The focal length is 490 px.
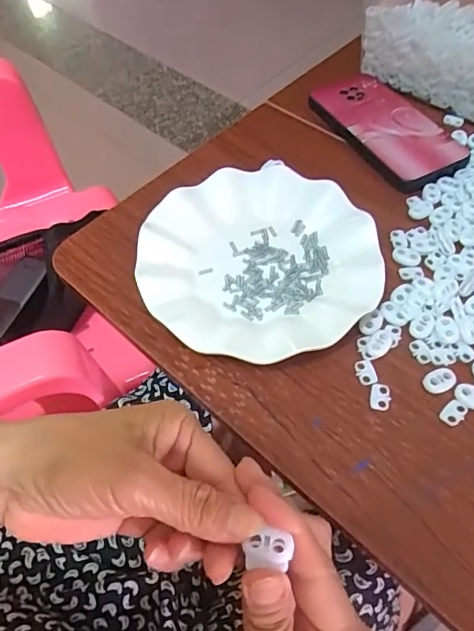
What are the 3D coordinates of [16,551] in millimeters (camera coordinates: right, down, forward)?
(-177, 189, 388)

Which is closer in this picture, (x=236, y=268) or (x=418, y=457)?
(x=418, y=457)

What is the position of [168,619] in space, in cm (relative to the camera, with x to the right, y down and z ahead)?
(-4.9, 21.8, 34.7)

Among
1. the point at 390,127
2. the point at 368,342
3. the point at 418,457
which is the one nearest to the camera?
the point at 418,457

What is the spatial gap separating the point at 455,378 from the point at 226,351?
0.16 meters

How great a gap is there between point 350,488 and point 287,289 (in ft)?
0.51

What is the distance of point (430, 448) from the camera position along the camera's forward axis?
1.039 feet

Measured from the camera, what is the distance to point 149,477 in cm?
20.1

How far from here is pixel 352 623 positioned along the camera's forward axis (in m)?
0.21

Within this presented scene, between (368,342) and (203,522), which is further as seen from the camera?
(368,342)

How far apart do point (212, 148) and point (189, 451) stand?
364mm

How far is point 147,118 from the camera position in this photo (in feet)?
4.47

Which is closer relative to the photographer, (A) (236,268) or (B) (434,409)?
(B) (434,409)

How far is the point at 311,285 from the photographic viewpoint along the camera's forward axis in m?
0.38

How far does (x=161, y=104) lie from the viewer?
1.46 metres

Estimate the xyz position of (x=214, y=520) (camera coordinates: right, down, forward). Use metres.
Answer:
(-0.010, 0.088, 0.209)

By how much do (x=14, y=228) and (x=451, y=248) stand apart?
0.66m

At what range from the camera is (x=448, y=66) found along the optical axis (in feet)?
1.57

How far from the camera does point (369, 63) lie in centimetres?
53.5

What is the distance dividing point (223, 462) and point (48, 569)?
0.778 ft

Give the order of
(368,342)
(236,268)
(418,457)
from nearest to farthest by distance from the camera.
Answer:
(418,457), (368,342), (236,268)

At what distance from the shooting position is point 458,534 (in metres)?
0.29

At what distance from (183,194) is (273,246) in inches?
3.59
